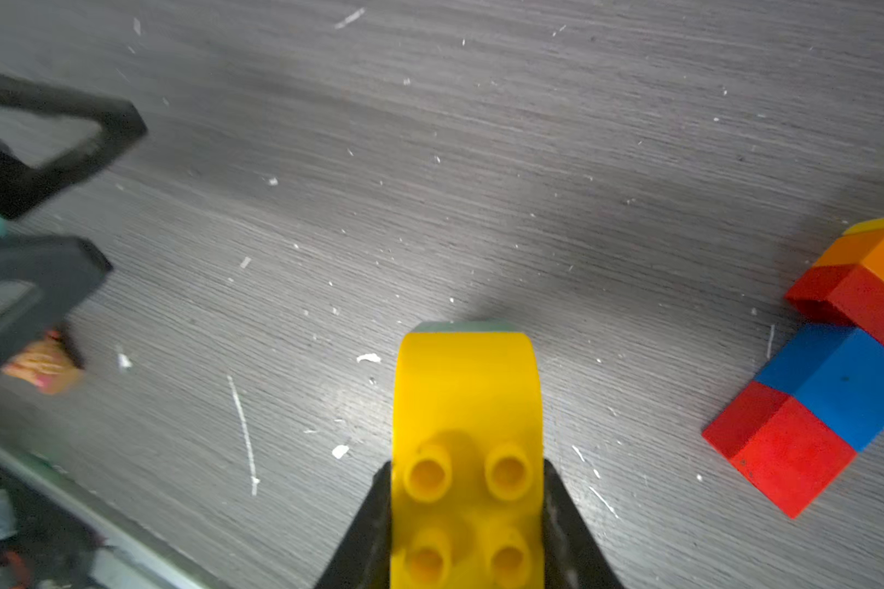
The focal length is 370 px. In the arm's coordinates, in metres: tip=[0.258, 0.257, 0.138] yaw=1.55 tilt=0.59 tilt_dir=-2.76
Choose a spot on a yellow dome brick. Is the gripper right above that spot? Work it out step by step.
Yellow dome brick: at (469, 392)
Going straight down, the gripper lands at: (475, 477)
Offset right in the picture ≈ 0.003 m
Offset up in the picture ≈ 0.025 m
Picture right, in the arm's axes = (cos(yaw), sin(yaw)) = (cos(1.55), sin(1.55)) = (0.021, 1.000)
Picture up, in the arm's axes = (-sin(yaw), cos(yaw)) = (-1.000, 0.021)
Move = offset right × picture right + offset up × picture up = 0.003 × (0.021, 1.000) + 0.025 × (-1.000, 0.021) = (-0.025, 0.004) m
New position = tip + move = (0.258, 0.257) + (-0.025, 0.004) = (0.233, 0.261) m
Distance to move = √((-0.025)² + 0.004²) = 0.025 m
Lined up (within 0.02 m)? 0.025 ≥ 0.02, so no
